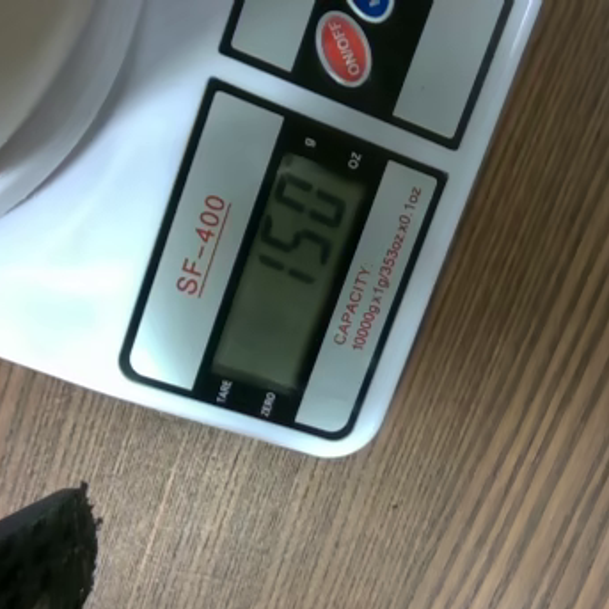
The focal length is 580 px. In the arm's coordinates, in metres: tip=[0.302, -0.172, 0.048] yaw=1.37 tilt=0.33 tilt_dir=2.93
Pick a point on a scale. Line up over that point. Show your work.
Scale: at (203, 277)
Going straight down, the gripper lands at: (372, 437)
Gap right in the image ≈ -0.037 m
Gap up in the image ≈ 0.038 m
Image right, in the arm's axes = (cos(yaw), sin(yaw)) = (cos(1.37), sin(1.37)) = (0.199, 0.980)
Image up, in the arm's axes = (-sin(yaw), cos(yaw)) = (-0.980, 0.199)
Move = gap right × image right + gap up × image up = -0.037 × (0.199, 0.980) + 0.038 × (-0.980, 0.199) = (-0.045, -0.029) m
New position = tip + move = (0.302, -0.172) + (-0.045, -0.029) = (0.257, -0.201) m
Distance to move = √((-0.045)² + (-0.029)²) = 0.054 m
Lined up to begin with (within 0.02 m)? 0.054 ≥ 0.02, so no
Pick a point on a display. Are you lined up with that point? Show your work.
Display: at (309, 219)
Going straight down, the gripper lands at: (372, 437)
Gap right in the image ≈ -0.014 m
Gap up in the image ≈ 0.052 m
Image right, in the arm's axes = (cos(yaw), sin(yaw)) = (cos(1.37), sin(1.37)) = (0.199, 0.980)
Image up, in the arm's axes = (-sin(yaw), cos(yaw)) = (-0.980, 0.199)
Move = gap right × image right + gap up × image up = -0.014 × (0.199, 0.980) + 0.052 × (-0.980, 0.199) = (-0.054, -0.003) m
New position = tip + move = (0.302, -0.172) + (-0.054, -0.003) = (0.248, -0.175) m
Distance to move = √((-0.054)² + (-0.003)²) = 0.054 m
Lined up (within 0.02 m)? 0.054 ≥ 0.02, so no
